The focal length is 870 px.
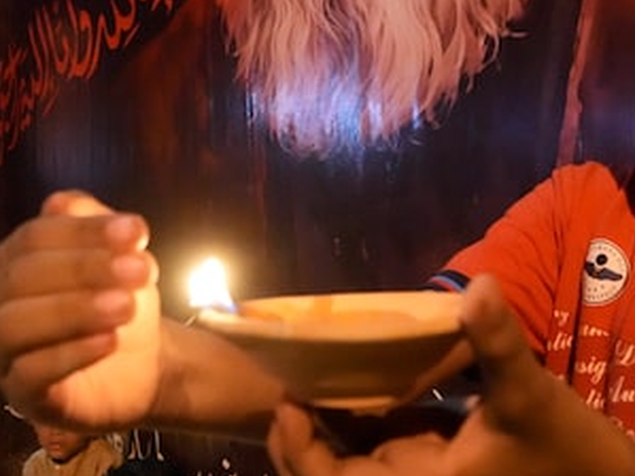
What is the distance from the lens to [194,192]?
376cm

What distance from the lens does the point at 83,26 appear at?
4.62 meters

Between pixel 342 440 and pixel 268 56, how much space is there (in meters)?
2.47

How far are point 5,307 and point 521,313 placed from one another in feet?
2.41

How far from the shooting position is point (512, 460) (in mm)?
819

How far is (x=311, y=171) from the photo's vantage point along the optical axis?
3.12 metres

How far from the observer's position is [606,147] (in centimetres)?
211

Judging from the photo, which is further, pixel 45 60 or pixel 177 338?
pixel 45 60

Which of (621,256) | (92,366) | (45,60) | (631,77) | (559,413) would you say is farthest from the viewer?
(45,60)

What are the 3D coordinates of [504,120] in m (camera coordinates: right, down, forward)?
(0.52, -0.33, 2.39)

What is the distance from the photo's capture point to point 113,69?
171 inches

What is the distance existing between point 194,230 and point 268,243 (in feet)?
1.81

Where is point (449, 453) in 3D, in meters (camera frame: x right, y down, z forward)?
(0.13, 0.20, 0.84)

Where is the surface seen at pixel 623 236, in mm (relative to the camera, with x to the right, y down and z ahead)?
(445, -4, 1265)

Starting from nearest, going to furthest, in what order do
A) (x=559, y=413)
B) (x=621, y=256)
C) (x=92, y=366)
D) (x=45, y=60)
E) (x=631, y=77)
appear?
1. (x=559, y=413)
2. (x=92, y=366)
3. (x=621, y=256)
4. (x=631, y=77)
5. (x=45, y=60)

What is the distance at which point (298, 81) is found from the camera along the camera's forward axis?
315 cm

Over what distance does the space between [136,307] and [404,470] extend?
1.12 ft

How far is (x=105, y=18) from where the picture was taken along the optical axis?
438 cm

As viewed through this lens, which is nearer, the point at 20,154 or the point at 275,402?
the point at 275,402

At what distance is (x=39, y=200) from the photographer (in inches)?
206

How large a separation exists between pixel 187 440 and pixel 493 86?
2291 mm

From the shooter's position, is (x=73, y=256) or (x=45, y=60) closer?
(x=73, y=256)

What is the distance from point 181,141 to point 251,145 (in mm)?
548
